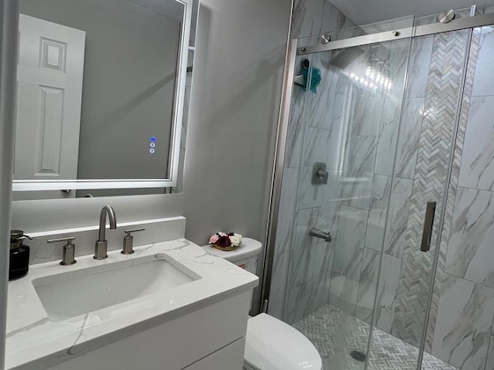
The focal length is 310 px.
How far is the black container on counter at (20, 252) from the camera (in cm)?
92.6
